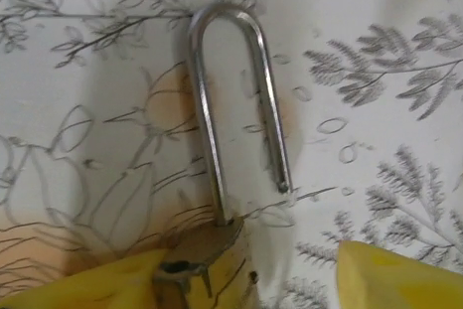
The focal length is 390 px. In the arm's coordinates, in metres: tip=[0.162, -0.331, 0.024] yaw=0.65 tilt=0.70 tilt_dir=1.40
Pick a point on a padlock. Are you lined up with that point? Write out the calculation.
Padlock: at (216, 305)
Going straight down, the gripper lands at: (254, 263)
Error right in the image ~ -0.015 m
Error up in the image ~ -0.002 m
Image right, in the arm's axes = (cos(yaw), sin(yaw)) = (cos(0.65), sin(0.65)) = (0.796, 0.605)
Image up, in the arm's axes = (-sin(yaw), cos(yaw)) = (-0.605, 0.796)
Move = error right * image right + error up * image up = -0.015 * (0.796, 0.605) + (-0.002) * (-0.605, 0.796) = (-0.011, -0.011) m
Target = tip + move = (0.162, -0.331) + (-0.011, -0.011) = (0.151, -0.342) m
Length of the move = sqrt((-0.011)**2 + (-0.011)**2) = 0.016 m
Lined up (within 0.02 m)? 0.016 < 0.02, so yes
